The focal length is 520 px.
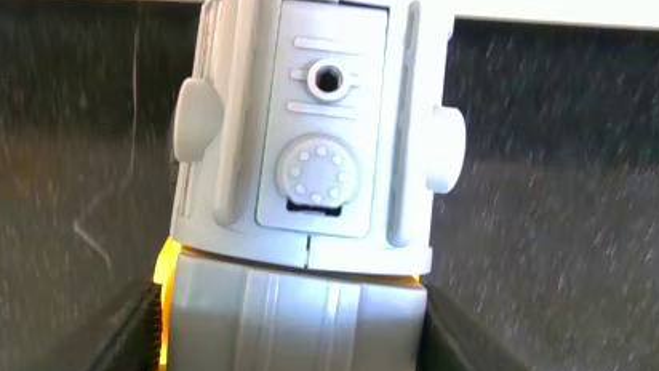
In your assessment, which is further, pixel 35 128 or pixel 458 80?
pixel 458 80

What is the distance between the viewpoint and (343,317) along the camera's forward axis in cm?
8.3

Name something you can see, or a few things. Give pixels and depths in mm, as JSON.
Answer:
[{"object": "robot toy", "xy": [307, 187], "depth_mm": 81}]

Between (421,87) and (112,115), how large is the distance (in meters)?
0.19

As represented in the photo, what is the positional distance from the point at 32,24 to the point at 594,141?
0.28m

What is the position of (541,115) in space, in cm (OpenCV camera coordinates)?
(10.0, -3.4, 26.3)

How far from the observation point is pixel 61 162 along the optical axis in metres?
0.22

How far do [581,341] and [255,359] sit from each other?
7.70 inches

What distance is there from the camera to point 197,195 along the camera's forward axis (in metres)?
0.09

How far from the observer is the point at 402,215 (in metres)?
0.08

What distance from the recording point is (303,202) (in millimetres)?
81

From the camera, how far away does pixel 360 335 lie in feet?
0.28

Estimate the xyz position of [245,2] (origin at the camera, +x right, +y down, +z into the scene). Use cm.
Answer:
(-1.4, -3.0, 8.3)

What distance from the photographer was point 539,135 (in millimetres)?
260

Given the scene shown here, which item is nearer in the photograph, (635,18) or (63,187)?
(635,18)

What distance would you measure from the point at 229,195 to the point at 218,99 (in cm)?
1.7

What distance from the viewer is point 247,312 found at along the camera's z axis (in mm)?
81

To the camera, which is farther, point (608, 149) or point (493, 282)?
point (608, 149)
